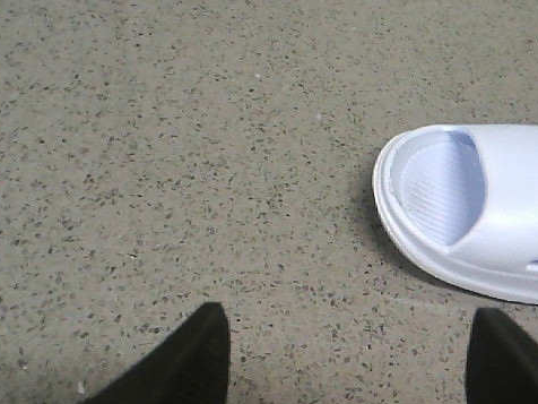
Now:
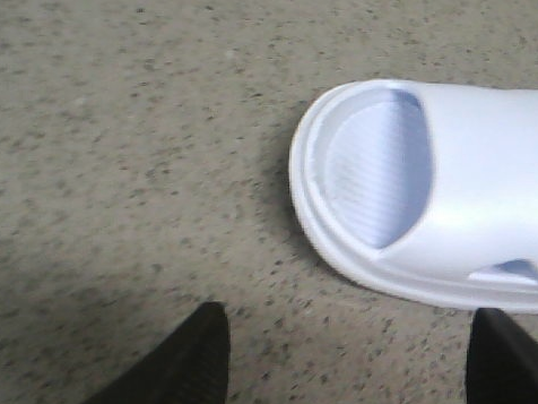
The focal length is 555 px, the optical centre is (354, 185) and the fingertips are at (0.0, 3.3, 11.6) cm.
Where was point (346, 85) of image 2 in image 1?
[410, 131]
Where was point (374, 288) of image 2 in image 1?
[449, 281]
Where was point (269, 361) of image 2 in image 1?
[370, 336]
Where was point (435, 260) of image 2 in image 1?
[495, 252]
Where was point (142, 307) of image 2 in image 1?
[273, 293]
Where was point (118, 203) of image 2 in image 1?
[249, 222]
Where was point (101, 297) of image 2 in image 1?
[244, 285]
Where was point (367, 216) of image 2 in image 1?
[436, 224]
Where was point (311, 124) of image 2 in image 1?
[386, 156]
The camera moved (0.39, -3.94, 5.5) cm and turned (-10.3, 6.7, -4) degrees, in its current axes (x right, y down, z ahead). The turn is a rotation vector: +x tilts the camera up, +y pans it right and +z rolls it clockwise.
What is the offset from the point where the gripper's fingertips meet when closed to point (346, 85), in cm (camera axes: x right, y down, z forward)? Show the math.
Match in image 1: (410, 131)
Lens distortion: small
With the camera's turn undone = (410, 131) rotated by (10.3, -6.7, 4) degrees = (353, 30)
Parallax in y = 30 - 85 = -55 px
Pixels from centre = 30 - 185 = -155 px
Depth = (focal length · move down - pixels from centre · move ahead) / parallax = (555 · (-3.94) - (-155) · 5.5) / (-55) = (-2186.7 - (-852.5)) / (-55) = -1334.2 / (-55) = 24.3 cm
Right of the camera = (x - centre x) · depth / focal length = (346 - 354) · 24.3 / 555 = -0.4 cm
Down from the camera = (y - centre y) · depth / focal length = (85 - 185) · 24.3 / 555 = -4.4 cm
From the fingertips = (right, down, depth) - fingertips = (-0.4, -4.4, 24.3) - (0.0, 3.3, 11.6) = (-0.4, -7.7, 12.7) cm
Between the fingers? no
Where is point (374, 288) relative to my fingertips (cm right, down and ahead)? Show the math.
Match in image 1: (449, 281)
Lens distortion: small
With the camera's turn undone = (449, 281) rotated by (10.3, -6.7, 4) degrees = (379, 184)
Parallax in y = 184 - 288 = -104 px
Pixels from centre = 184 - 185 = -1 px
Depth = (focal length · move down - pixels from centre · move ahead) / parallax = (555 · (-3.94) - (-1) · 5.5) / (-104) = (-2186.7 - (-5.5)) / (-104) = -2181.2 / (-104) = 21.0 cm
Right of the camera = (x - centre x) · depth / focal length = (374 - 354) · 21.0 / 555 = 0.8 cm
Down from the camera = (y - centre y) · depth / focal length = (288 - 185) · 21.0 / 555 = 3.9 cm
From the fingertips = (right, down, depth) - fingertips = (0.8, 3.9, 21.0) - (0.0, 3.3, 11.6) = (0.8, 0.6, 9.4) cm
Between the fingers? no
